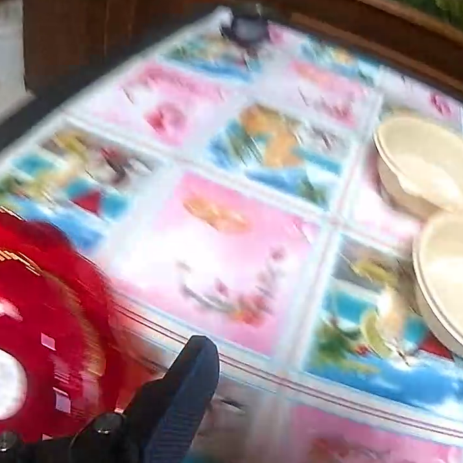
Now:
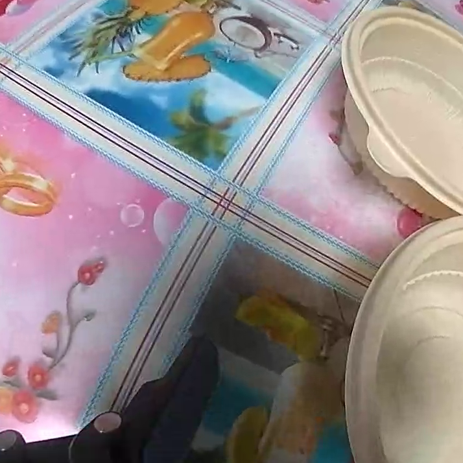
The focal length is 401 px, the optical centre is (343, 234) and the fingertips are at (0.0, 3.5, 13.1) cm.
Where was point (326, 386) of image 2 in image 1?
[403, 300]
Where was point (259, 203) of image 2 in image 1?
[351, 222]
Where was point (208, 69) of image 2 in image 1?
[303, 161]
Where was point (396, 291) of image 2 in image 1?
[427, 248]
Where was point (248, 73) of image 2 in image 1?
[324, 162]
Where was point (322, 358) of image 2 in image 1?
[398, 288]
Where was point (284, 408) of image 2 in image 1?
[385, 310]
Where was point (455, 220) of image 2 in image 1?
[447, 212]
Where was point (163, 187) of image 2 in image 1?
[303, 217]
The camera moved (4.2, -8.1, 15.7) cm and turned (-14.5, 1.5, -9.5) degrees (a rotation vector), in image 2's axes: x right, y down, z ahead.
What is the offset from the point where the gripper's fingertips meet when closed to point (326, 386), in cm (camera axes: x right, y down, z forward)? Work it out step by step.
In image 1: (403, 300)
Lens distortion: small
Corrected for the turn = (403, 300) rotated by (14.5, -1.5, 9.5) degrees = (388, 206)
Disparity in y = 206 - 386 = -180 px
Pixels from centre = 206 - 234 = -28 px
Depth = (focal length × move down - pixels from centre × move ahead) / disparity = (401 × (-8.1) - (-28) × 15.7) / (-180) = (-3248.1 - (-439.6)) / (-180) = -2808.5 / (-180) = 15.6 cm
Right of the camera ≈ -0.7 cm
Down from the camera ≈ 6.2 cm
Offset = (right, down, depth) - fingertips = (-0.7, 6.2, 15.6) - (0.0, 3.5, 13.1) = (-0.7, 2.7, 2.5) cm
If I closed now, would that point be between the fingertips? no
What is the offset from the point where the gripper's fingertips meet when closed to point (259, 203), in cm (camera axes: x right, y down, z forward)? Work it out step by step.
In image 1: (351, 222)
Lens distortion: small
Corrected for the turn = (351, 222) rotated by (14.5, -1.5, 9.5) degrees = (351, 119)
Disparity in x = 351 - 259 = 92 px
Pixels from centre = 351 - 343 = 8 px
Depth = (focal length × move right - pixels from centre × move ahead) / disparity = (401 × 4.2 - 8 × 15.7) / 92 = (1684.2 - 125.6) / 92 = 1558.6 / 92 = 16.9 cm
Right of the camera = (x - centre x) × depth / focal length = (259 - 343) × 16.9 / 401 = -3.5 cm
Down from the camera = (y - centre y) × depth / focal length = (203 - 234) × 16.9 / 401 = -1.3 cm
Offset = (right, down, depth) - fingertips = (-3.5, -1.3, 16.9) - (0.0, 3.5, 13.1) = (-3.5, -4.8, 3.8) cm
If I closed now, would that point be between the fingertips? no
